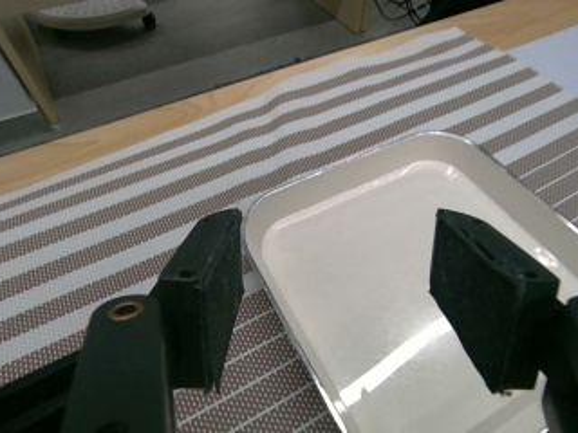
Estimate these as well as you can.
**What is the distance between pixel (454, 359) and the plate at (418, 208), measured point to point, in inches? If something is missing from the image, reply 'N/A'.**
Straight line: 3.4in.

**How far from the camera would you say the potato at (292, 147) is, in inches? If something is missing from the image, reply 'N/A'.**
N/A

